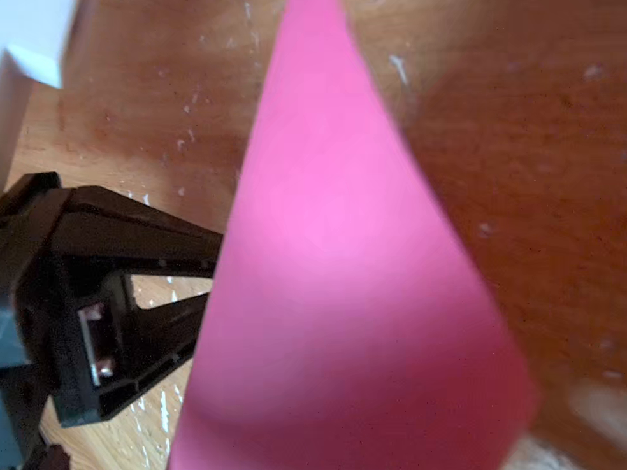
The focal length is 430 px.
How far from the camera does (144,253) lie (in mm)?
128

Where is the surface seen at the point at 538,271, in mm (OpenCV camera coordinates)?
(53, 8, 113)

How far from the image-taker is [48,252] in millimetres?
111

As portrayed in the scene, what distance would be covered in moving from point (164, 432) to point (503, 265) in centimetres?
19.9

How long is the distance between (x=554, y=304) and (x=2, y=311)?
12.8 cm

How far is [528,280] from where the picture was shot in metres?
0.114

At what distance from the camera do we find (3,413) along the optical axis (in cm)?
9.5

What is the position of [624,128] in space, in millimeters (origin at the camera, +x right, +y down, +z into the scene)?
(65, -21, 101)

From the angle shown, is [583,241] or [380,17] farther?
[380,17]

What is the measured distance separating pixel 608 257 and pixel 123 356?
13.7cm

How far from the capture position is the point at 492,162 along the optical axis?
118mm

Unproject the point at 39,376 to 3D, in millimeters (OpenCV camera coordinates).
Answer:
(-79, 38, 114)

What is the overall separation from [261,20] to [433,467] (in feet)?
0.511

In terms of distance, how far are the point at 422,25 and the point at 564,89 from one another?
0.042m

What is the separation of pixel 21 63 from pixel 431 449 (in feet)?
0.401

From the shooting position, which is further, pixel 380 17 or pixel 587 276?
pixel 380 17

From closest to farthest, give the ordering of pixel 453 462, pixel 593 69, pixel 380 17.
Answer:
pixel 453 462 → pixel 593 69 → pixel 380 17

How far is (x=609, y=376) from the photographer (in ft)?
0.344

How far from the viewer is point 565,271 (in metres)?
0.109

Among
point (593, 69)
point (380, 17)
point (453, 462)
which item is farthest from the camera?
point (380, 17)

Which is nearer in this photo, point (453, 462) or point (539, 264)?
point (453, 462)

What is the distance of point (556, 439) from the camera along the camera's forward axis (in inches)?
4.40

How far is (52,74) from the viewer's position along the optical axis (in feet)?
0.334
